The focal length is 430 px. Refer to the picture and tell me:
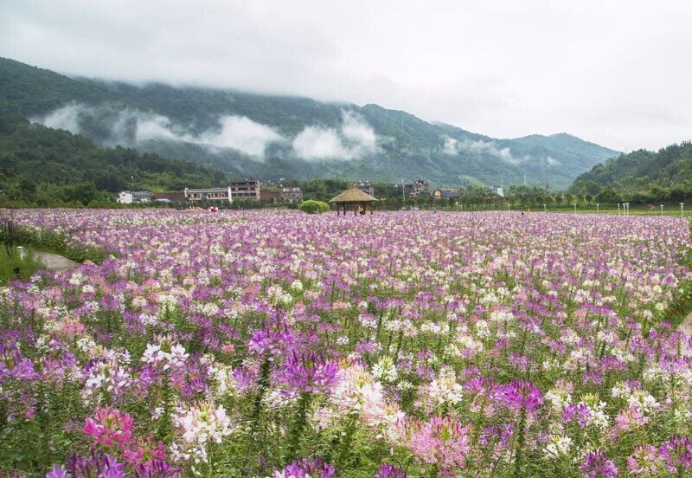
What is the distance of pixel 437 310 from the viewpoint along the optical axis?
8.66m

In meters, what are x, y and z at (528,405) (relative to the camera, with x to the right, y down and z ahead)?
(1.21, 1.11, 2.90)

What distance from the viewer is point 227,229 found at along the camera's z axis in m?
19.7

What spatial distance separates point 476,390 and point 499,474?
2.18 ft

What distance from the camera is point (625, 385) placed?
4660 mm

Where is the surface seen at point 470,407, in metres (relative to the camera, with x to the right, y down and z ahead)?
(1.08, 1.46, 3.77)

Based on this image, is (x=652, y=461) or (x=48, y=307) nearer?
(x=652, y=461)

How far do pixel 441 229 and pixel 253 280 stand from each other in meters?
14.8

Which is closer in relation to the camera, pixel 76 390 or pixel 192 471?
pixel 192 471

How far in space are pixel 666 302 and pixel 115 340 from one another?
11909 millimetres

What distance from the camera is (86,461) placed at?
4.95 feet

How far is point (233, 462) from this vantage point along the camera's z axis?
2957 mm

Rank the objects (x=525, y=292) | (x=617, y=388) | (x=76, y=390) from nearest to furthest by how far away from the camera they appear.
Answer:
(x=76, y=390)
(x=617, y=388)
(x=525, y=292)

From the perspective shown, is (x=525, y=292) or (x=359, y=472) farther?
(x=525, y=292)

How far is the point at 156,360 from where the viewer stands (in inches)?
122

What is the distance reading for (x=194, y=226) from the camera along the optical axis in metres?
21.1

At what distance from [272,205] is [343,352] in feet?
241

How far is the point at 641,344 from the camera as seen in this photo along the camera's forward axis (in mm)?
7059

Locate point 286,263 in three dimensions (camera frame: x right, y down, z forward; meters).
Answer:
(-1.64, 0.68, 11.98)

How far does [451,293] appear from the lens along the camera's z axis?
10211 millimetres

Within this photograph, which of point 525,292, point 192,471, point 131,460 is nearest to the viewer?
point 131,460

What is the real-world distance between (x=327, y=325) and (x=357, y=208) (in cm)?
3376

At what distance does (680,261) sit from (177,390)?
63.9ft
